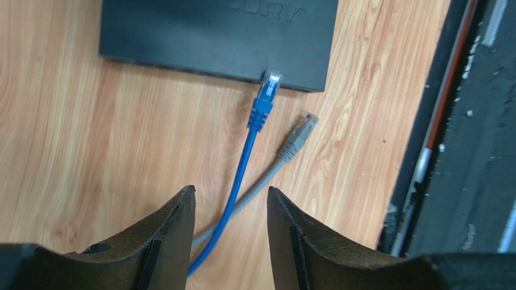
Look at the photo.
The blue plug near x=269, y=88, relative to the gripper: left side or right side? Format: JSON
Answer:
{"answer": "right"}
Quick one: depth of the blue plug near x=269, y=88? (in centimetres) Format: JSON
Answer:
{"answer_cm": 19.8}
